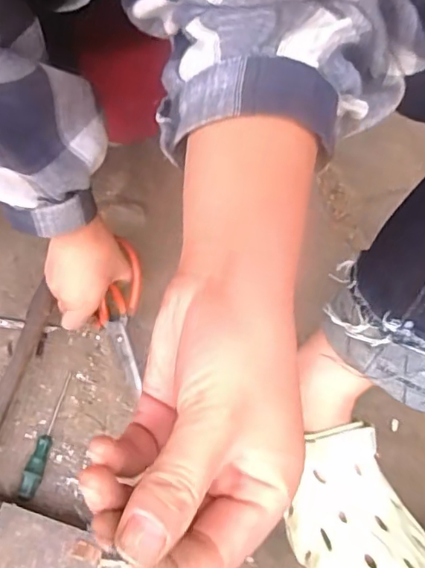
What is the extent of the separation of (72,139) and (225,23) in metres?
0.184

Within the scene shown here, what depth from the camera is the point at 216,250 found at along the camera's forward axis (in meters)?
0.246

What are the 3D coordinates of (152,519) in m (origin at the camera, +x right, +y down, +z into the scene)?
(-0.021, 0.078, 0.185)

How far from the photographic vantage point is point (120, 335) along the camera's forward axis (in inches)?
24.60

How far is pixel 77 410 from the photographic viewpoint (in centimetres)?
61.4

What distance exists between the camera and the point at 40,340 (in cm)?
62.6

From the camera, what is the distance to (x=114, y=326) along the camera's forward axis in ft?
2.062

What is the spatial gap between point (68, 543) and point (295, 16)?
1.581 feet

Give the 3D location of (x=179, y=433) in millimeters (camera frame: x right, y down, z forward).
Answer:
(-13, 54, 202)

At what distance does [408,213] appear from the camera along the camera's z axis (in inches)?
17.33

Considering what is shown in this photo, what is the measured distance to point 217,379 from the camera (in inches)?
8.17

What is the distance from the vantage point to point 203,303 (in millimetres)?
230

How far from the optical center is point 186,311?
23.7cm

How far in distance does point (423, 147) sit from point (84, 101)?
53.7 centimetres

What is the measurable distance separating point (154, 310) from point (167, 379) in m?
0.437

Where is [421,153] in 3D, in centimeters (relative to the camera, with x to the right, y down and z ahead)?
(27.9, -17.9, 79.6)

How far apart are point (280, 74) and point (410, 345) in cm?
25.1
